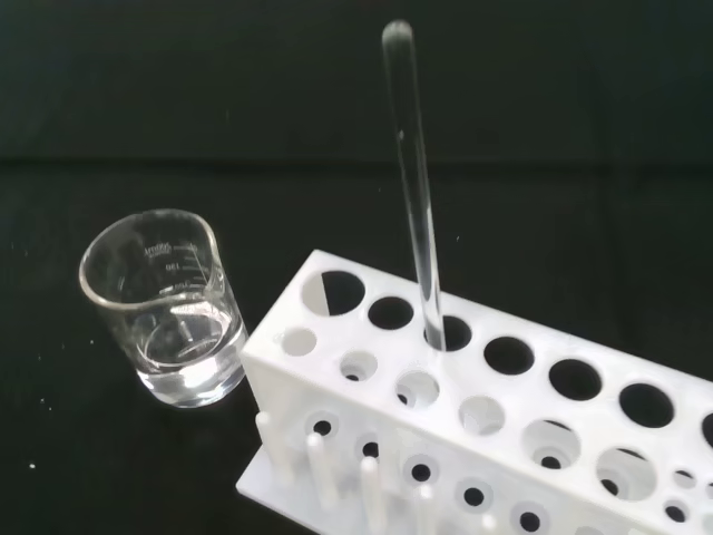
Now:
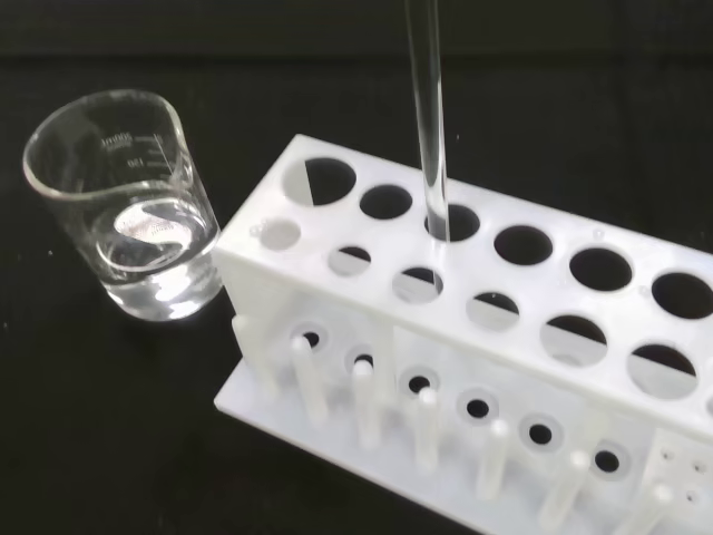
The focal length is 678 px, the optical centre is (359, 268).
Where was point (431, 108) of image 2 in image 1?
[426, 251]
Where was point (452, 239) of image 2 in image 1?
[447, 348]
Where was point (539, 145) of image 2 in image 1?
[532, 247]
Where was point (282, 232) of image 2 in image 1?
[300, 339]
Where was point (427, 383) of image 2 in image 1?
[428, 472]
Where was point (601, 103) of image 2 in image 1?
[588, 208]
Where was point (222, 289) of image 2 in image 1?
[244, 379]
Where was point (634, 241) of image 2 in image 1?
[604, 354]
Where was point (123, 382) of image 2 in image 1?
[153, 465]
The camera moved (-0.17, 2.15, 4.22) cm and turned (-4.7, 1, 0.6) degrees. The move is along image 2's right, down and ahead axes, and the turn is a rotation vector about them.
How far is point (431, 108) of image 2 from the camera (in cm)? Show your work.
In image 1: (426, 251)
Lens distortion: small
Corrected for the turn = (426, 251) rotated by (4.7, -1, -0.6) degrees = (414, 195)
Disparity in y = 195 - 108 = 87 px
Pixels from centre = 195 - 268 = -73 px
Depth = (focal length * move down - pixels from centre * move ahead) / disparity = (678 * 2.15 - (-73) * 4.22) / 87 = (1457.7 - (-308.06)) / 87 = 1765.76 / 87 = 20.3 cm
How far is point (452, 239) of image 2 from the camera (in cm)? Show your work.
In image 1: (447, 348)
Lens distortion: small
Corrected for the turn = (447, 348) rotated by (4.7, -1, -0.6) degrees = (435, 291)
Disparity in y = 291 - 239 = 52 px
Pixels from centre = 291 - 268 = 23 px
Depth = (focal length * move down - pixels from centre * move ahead) / disparity = (678 * 2.15 - 23 * 4.22) / 52 = (1457.7 - 97.06) / 52 = 1360.64 / 52 = 26.2 cm
